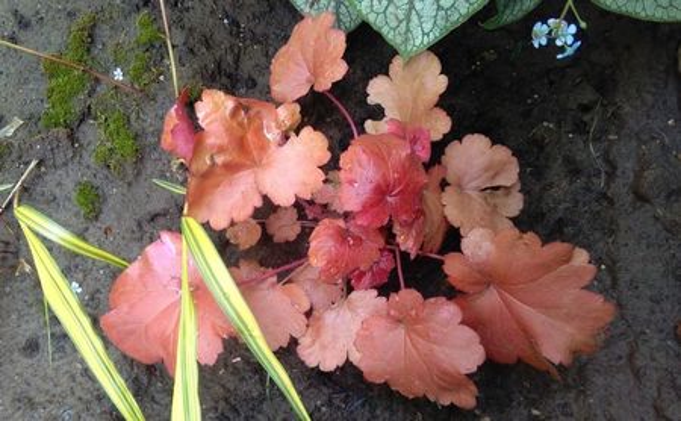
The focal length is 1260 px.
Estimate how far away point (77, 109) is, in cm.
78.7
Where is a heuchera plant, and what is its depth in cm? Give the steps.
Position in the image: (360, 237)
Opposite edges: (161, 141), (610, 309)
Apparent size = sqrt((610 - 161)^2 + (309 - 141)^2) = 479 px
Real size: about 25.9 cm
Distance = focal length * real size / apparent size = 1260 * 25.9 / 479 = 68.1 cm
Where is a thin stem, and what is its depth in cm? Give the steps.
Position in the image: (276, 271)
Opposite edges: (239, 283), (306, 259)
Apparent size = sqrt((306 - 239)^2 + (283 - 259)^2) = 71 px
Real size: about 4.0 cm
Distance = focal length * real size / apparent size = 1260 * 4.0 / 71 = 71.0 cm
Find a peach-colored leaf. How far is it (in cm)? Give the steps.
Position in the image: (528, 297)
Opposite edges: (451, 253), (597, 341)
Apparent size = sqrt((597 - 451)^2 + (341 - 253)^2) = 170 px
Real size: about 8.9 cm
Distance = focal length * real size / apparent size = 1260 * 8.9 / 170 = 66.0 cm
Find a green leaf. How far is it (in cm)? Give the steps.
Position in the image: (64, 235)
Opposite edges: (14, 209), (126, 267)
Apparent size = sqrt((126 - 14)^2 + (267 - 209)^2) = 126 px
Real size: about 6.8 cm
Distance = focal length * real size / apparent size = 1260 * 6.8 / 126 = 68.0 cm
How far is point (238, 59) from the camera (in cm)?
78.5
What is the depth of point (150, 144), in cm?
77.8
